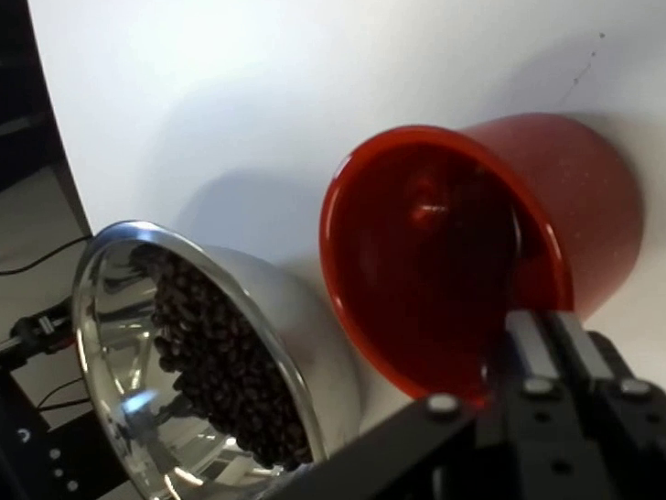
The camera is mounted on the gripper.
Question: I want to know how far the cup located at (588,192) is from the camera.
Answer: It's 7.9 in away.

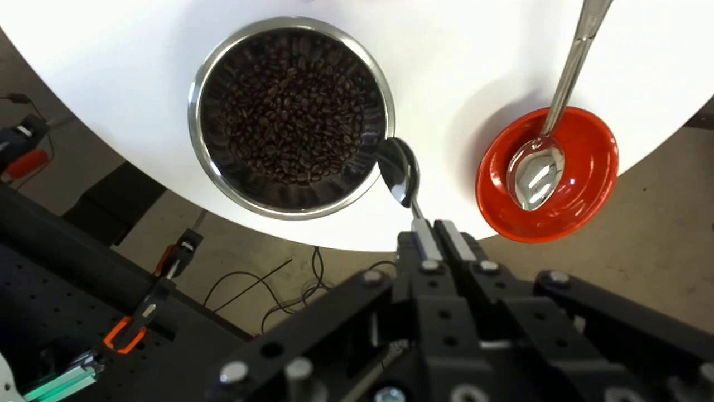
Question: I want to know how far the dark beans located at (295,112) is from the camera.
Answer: It's 17.3 in away.

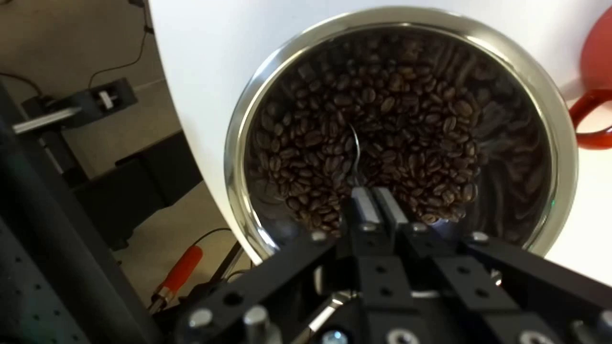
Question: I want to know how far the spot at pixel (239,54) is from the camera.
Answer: It's 11.2 in away.

